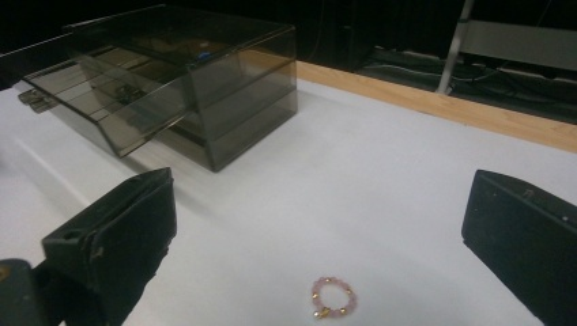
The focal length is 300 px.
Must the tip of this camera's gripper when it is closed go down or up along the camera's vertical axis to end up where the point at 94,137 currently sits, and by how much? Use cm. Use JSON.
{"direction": "up", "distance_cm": 2.4}

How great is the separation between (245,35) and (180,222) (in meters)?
0.214

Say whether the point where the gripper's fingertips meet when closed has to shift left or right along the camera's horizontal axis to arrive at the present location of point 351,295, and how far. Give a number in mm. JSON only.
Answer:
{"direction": "right", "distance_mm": 32}

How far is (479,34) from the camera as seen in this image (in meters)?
1.361

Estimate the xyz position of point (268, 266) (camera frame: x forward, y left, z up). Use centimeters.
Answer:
(20.8, 1.4, -7.4)

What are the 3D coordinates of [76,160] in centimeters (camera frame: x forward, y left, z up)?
(31.3, 22.5, 0.2)

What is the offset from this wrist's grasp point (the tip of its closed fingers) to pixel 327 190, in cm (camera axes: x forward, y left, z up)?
(14.9, -2.6, -1.8)

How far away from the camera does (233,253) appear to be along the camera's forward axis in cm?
21.8

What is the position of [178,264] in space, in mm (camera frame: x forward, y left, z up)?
(213, 79, -74)

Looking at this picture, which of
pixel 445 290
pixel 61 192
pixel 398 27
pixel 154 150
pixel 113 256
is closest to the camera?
pixel 113 256

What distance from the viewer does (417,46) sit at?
2.016 metres

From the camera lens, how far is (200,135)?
259 mm

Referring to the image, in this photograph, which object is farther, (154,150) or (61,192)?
(154,150)

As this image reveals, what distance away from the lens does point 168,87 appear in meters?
0.216

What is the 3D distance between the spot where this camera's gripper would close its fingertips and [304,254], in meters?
0.118

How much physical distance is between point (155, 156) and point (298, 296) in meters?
0.211

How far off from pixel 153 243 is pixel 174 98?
6.71 inches

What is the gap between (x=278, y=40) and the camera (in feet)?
0.938

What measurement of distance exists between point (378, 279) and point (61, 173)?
315mm

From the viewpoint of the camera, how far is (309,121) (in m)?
0.347

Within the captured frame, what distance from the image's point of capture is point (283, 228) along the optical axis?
23.3 cm

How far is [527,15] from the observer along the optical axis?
1431 millimetres

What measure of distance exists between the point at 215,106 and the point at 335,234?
0.145 m

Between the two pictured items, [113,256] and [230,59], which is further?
[230,59]

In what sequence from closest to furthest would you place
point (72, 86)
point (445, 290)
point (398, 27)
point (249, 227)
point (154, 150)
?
point (445, 290) < point (249, 227) < point (154, 150) < point (72, 86) < point (398, 27)

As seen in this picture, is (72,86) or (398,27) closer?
(72,86)

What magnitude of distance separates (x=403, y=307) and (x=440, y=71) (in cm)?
203.4
